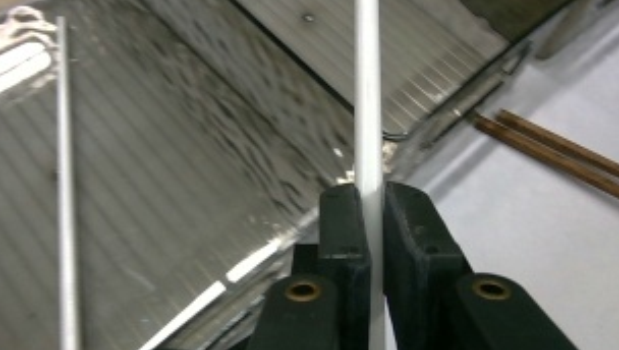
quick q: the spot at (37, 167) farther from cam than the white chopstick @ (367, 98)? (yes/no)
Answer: Yes.
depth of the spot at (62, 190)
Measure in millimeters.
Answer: 238 mm.
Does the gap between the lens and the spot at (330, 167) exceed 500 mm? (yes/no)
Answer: No.
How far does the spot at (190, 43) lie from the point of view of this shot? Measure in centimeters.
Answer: 28.2 cm.
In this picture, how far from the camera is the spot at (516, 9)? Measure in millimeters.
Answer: 261 mm.
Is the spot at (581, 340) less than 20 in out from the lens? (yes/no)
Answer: Yes.
